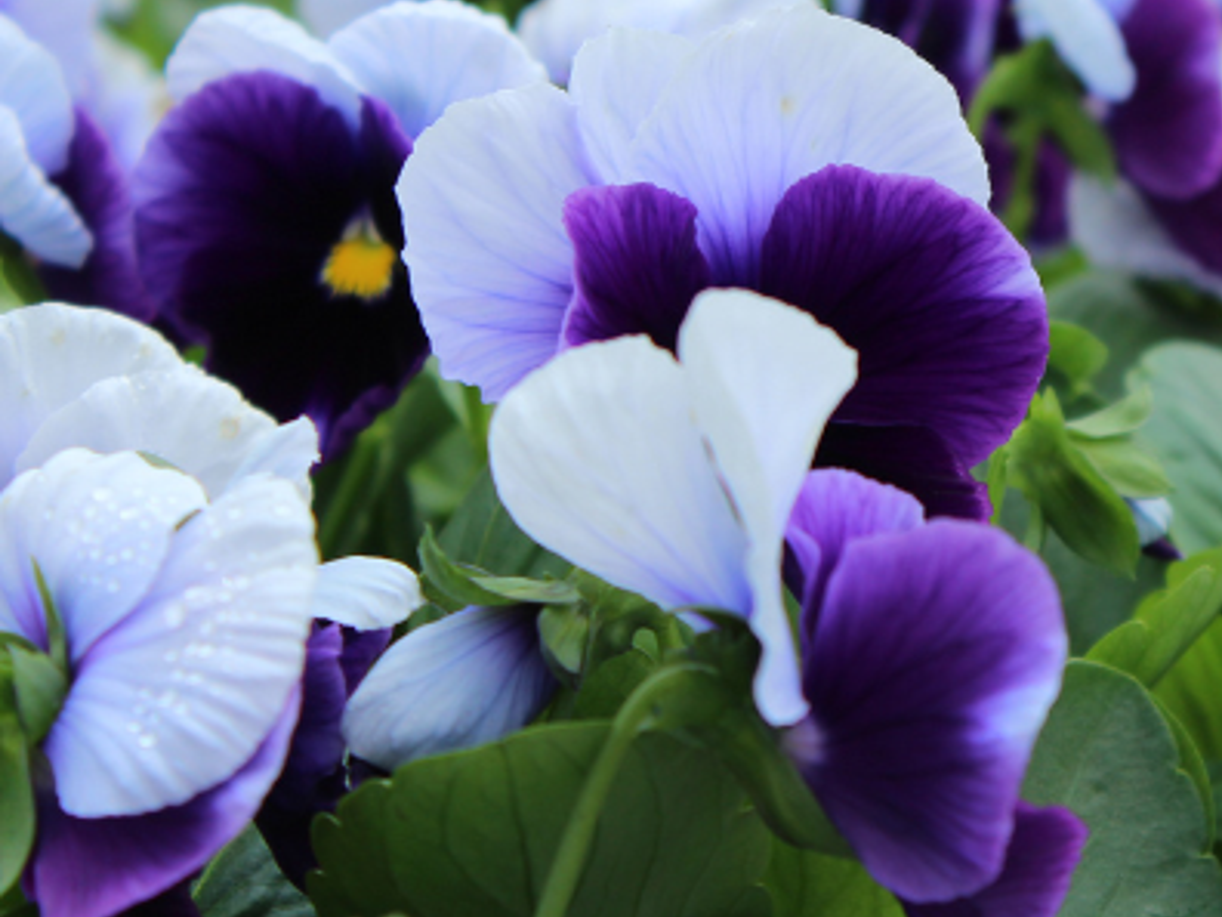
Input: From this vantage point, how far off is the green leaf at [510, 844]?
a) 57.3 centimeters b) 109.6 centimeters c) 209.4 centimeters d) 30.0 centimeters
Output: d
Input: How far away from the viewer does the pansy with dark blotch at [862, 588] sit?
a) 27.6 centimeters b) 60.2 centimeters
Output: a
Input: The green stem at [572, 866] — depth?
a) 27.4 centimeters b) 3.0 centimeters c) 6.2 centimeters d) 13.0 centimeters
Output: a
Input: Can you see whether the point at [331, 362] or the white petal at [763, 446] is farther from the camera?
a) the point at [331, 362] b) the white petal at [763, 446]
Output: a
Input: How far from the camera would you say the point at [606, 236] is?
a) 189.1 centimeters b) 101.0 centimeters c) 28.8 centimeters d) 53.9 centimeters
Output: c
Input: Please report the distance between the lens and the point at [242, 665].
a) 27.4 centimeters b) 15.9 centimeters
Output: a
Input: Please compute the straight-line distance between the pansy with dark blotch at [862, 588] and the green stem at [572, 866].
a) 3.2 centimeters b) 6.6 centimeters
Output: a
Input: the camera and the point at [782, 223] less than 10 centimeters apart?
a) No b) Yes
Output: a
